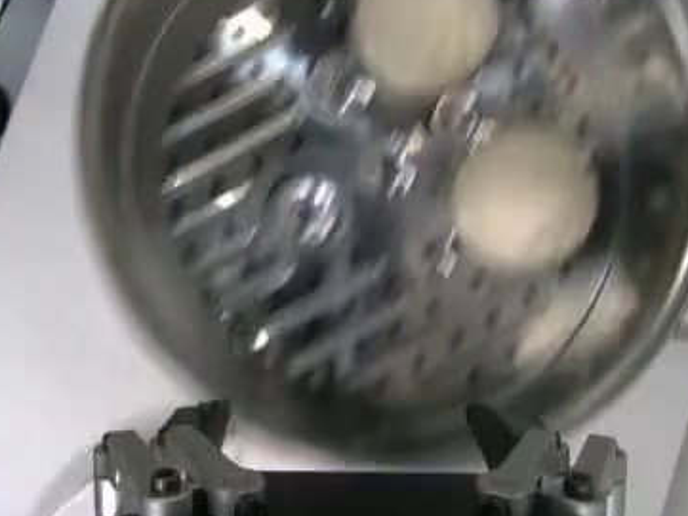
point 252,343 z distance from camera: 339 millimetres
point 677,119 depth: 314 millimetres
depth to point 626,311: 323 millimetres
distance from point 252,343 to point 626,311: 193 millimetres
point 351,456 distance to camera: 283 millimetres
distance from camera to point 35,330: 460 millimetres
